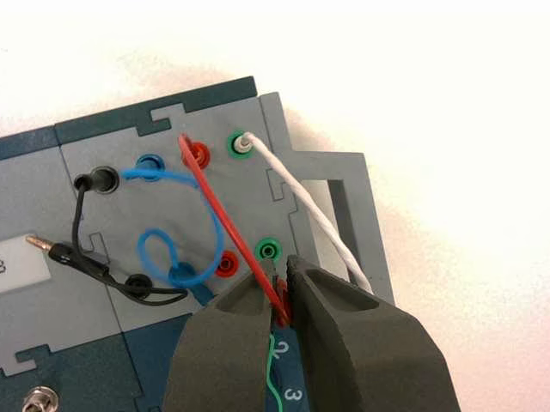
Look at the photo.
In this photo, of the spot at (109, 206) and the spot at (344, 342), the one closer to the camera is the spot at (344, 342).
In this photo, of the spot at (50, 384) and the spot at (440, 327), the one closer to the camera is the spot at (50, 384).
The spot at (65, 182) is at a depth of 173 millimeters.
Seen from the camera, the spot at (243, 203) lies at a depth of 190 millimeters.
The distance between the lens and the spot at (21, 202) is 170 millimeters.
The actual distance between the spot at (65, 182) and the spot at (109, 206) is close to 24 millimeters.
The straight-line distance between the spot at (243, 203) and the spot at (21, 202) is 108 millimeters.
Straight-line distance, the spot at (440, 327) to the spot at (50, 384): 291 millimeters.
